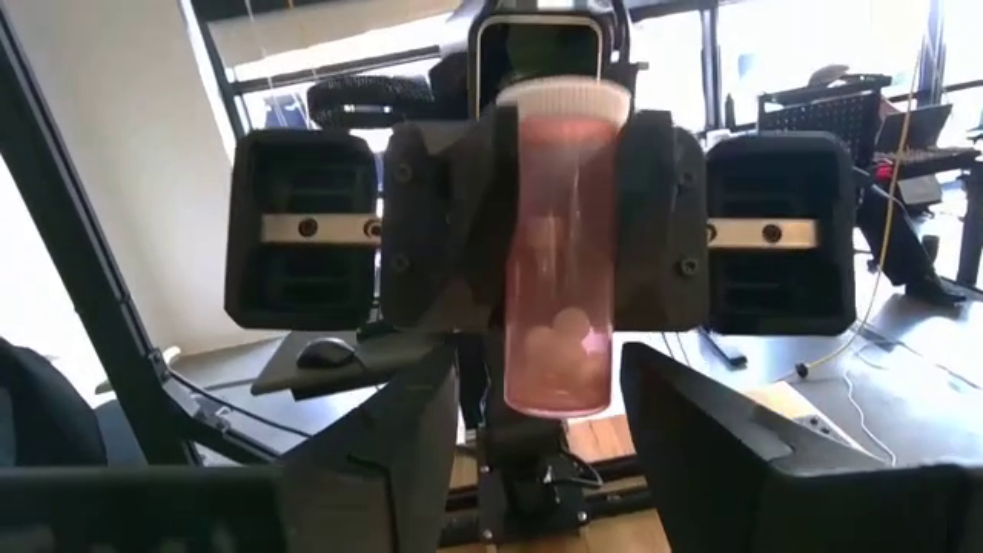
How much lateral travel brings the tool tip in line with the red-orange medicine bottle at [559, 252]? right 0.3 cm
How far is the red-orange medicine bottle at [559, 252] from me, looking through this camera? 11.7 cm
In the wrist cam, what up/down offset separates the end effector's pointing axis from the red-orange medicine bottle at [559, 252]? up 2.0 cm
